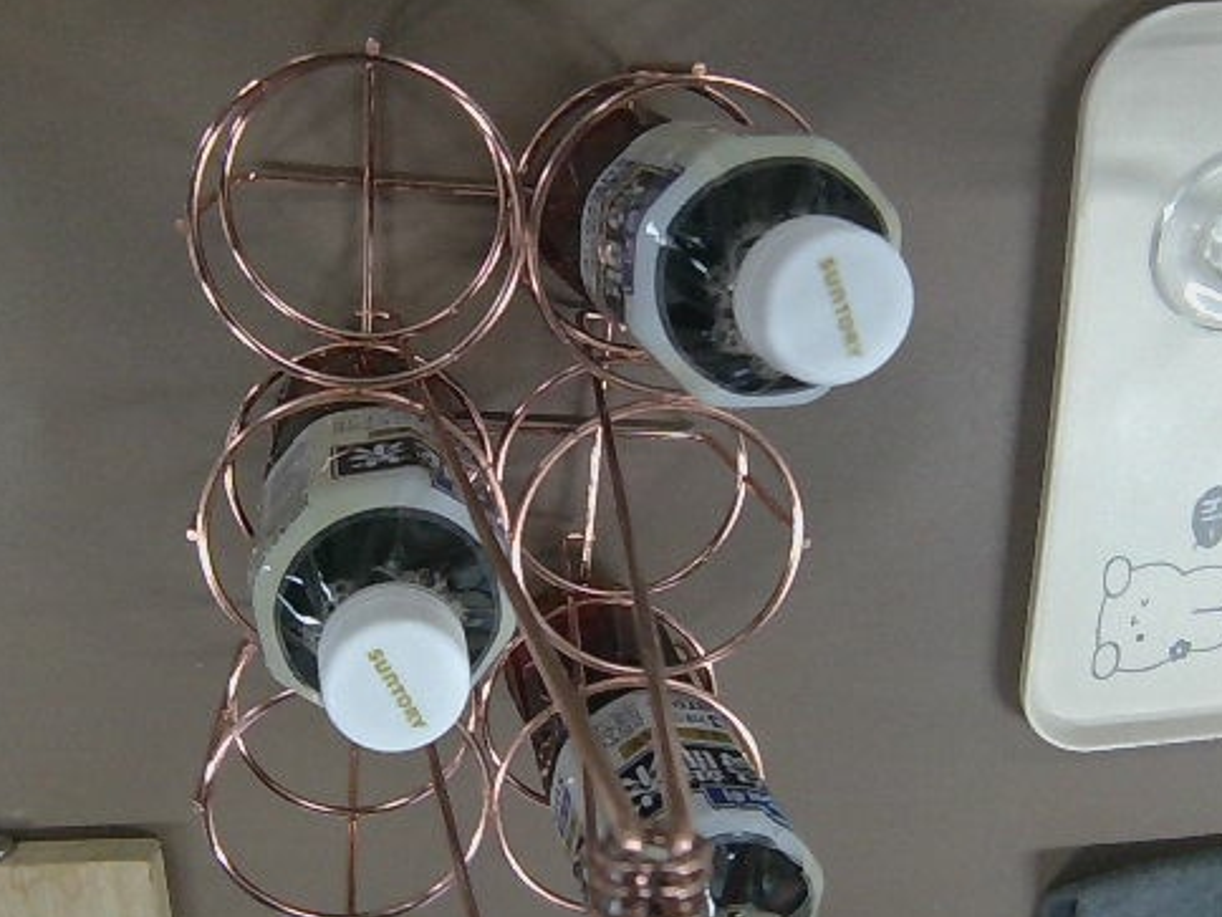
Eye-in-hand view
**Question:** Does the caps at <821, 299> measure less than 7 cm from side to side? (Y/N)
**Answer:** Y

